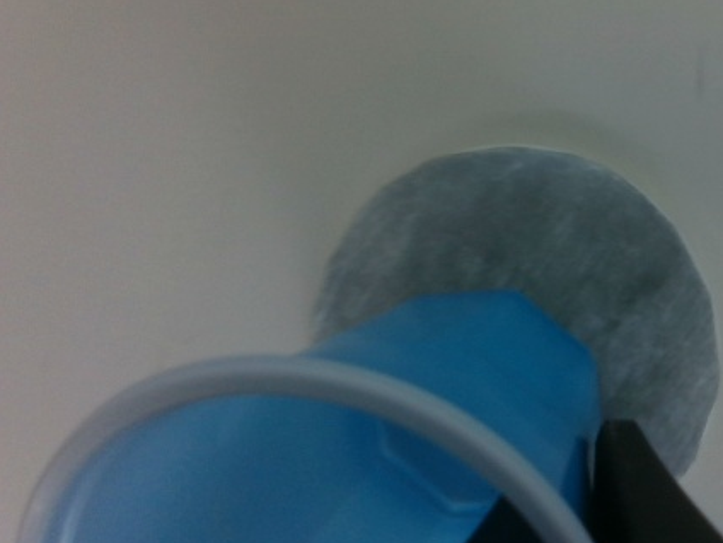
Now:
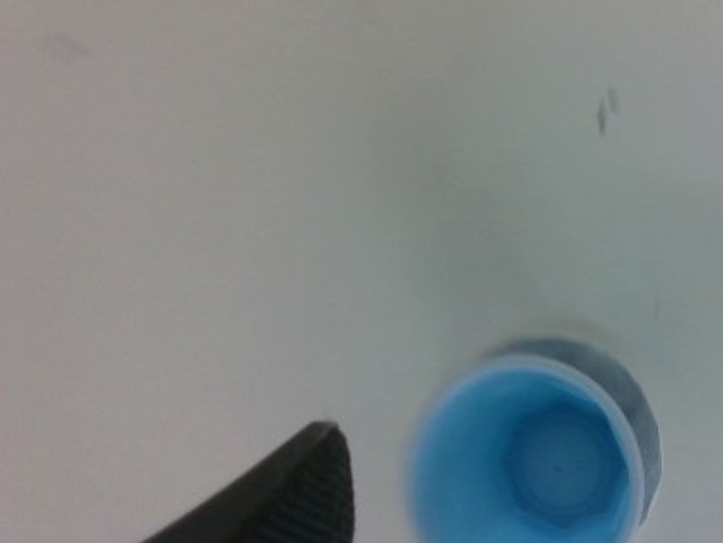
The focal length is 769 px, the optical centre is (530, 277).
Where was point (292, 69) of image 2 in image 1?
out of view
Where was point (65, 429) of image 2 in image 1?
out of view
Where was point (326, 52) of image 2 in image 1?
out of view
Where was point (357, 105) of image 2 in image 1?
out of view
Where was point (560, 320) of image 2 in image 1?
[500, 88]
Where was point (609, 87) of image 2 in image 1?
out of view
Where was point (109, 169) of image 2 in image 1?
out of view
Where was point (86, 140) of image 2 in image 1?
out of view
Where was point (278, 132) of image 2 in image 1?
out of view
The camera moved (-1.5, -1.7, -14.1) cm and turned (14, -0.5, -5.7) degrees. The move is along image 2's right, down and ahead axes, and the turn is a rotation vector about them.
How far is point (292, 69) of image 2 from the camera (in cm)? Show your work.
Match in image 1: out of view, so can't triangulate
Depth ≈ 34.7 cm
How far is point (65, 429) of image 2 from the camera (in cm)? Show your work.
Match in image 1: out of view, so can't triangulate
Depth ≈ 34.0 cm
